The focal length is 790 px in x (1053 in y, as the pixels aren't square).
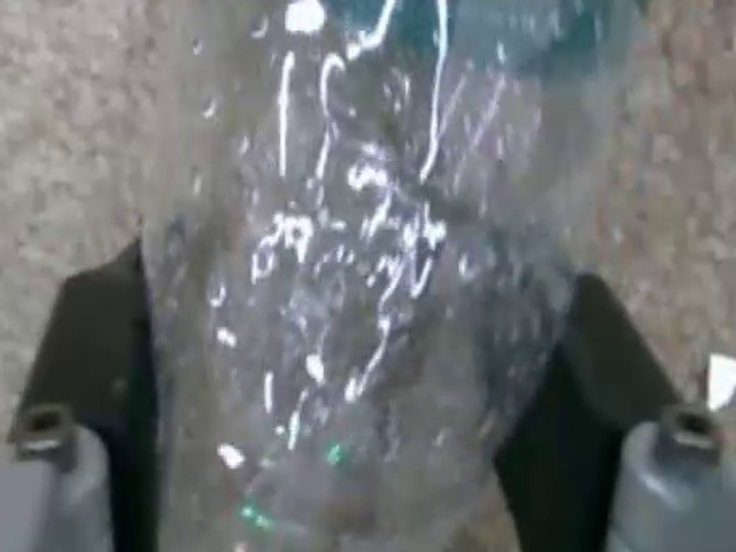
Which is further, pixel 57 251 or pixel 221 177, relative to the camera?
pixel 57 251

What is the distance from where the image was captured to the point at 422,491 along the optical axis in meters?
0.093

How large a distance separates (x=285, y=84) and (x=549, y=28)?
0.091 feet

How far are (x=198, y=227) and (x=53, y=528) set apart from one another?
31 mm

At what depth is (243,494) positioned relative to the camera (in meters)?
0.089

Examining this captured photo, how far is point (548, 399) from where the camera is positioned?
0.097 meters

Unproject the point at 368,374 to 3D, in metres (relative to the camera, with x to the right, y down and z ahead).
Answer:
(0.000, 0.008, 0.086)

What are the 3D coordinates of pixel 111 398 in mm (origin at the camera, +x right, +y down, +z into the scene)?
(-26, 9, 78)

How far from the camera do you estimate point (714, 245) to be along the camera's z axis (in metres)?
0.137

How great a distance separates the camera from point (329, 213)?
0.083 meters

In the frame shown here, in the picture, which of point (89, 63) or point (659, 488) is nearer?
point (659, 488)

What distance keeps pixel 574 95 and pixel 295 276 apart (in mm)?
34

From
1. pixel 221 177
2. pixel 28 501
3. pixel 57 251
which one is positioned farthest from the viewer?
pixel 57 251

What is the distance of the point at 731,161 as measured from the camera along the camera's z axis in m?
0.139

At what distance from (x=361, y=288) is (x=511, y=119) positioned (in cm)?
2.1

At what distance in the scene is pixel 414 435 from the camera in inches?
3.54

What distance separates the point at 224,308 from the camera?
8.6 centimetres

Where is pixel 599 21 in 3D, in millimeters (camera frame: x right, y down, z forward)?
(24, -21, 89)

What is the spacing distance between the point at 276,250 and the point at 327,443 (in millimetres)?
17

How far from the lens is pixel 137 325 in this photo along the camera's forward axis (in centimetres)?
9.0

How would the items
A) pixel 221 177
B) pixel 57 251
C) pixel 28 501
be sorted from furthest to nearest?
pixel 57 251, pixel 221 177, pixel 28 501

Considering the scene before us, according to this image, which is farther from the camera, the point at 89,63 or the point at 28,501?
the point at 89,63

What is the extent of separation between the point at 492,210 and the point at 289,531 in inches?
1.40
